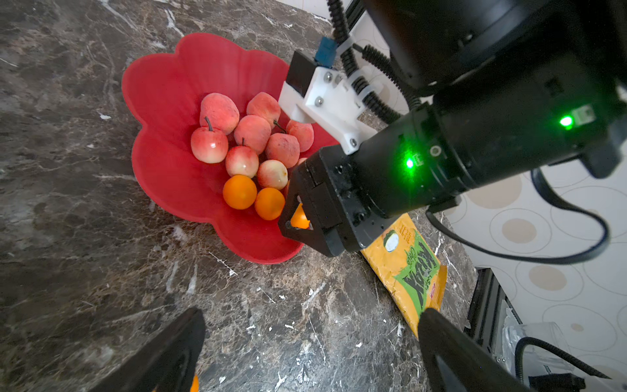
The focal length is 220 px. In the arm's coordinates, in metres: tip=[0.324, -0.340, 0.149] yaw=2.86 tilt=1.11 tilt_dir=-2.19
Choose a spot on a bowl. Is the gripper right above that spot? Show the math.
Bowl: pixel (163, 101)
Going straight down, the gripper lands at: (224, 327)
Error right in the image ≈ -0.101 m
Error up in the image ≈ 0.169 m
Image right, in the arm's axes = (cos(yaw), sin(yaw)) = (cos(2.86), sin(2.86)) = (-0.961, 0.278)
Image up, in the arm's axes = (-sin(yaw), cos(yaw)) = (-0.278, -0.961)
Move = error right * image right + error up * image up = -0.101 * (-0.961, 0.278) + 0.169 * (-0.278, -0.961) = (0.050, -0.190) m
Target = tip + move = (0.324, -0.340) + (0.050, -0.190) = (0.374, -0.530) m
Distance to move = sqrt(0.050^2 + (-0.190)^2) = 0.196 m
Lined up (within 0.02 m)? 0.196 >= 0.02, so no
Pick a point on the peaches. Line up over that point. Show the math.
Peaches: pixel (252, 132)
Going straight down, the gripper lands at: (224, 327)
Error right in the image ≈ -0.015 m, ignoring height (the point only appears right of the landing spot because of the viewpoint)
Error up in the image ≈ 0.176 m
Image right, in the arm's axes = (cos(yaw), sin(yaw)) = (cos(2.86), sin(2.86)) = (-0.961, 0.278)
Image up, in the arm's axes = (-sin(yaw), cos(yaw)) = (-0.278, -0.961)
Move = error right * image right + error up * image up = -0.015 * (-0.961, 0.278) + 0.176 * (-0.278, -0.961) = (-0.035, -0.173) m
Target = tip + move = (0.324, -0.340) + (-0.035, -0.173) = (0.289, -0.513) m
Distance to move = sqrt((-0.035)^2 + (-0.173)^2) = 0.177 m
Lined up before moving (within 0.02 m)? 0.177 >= 0.02, so no
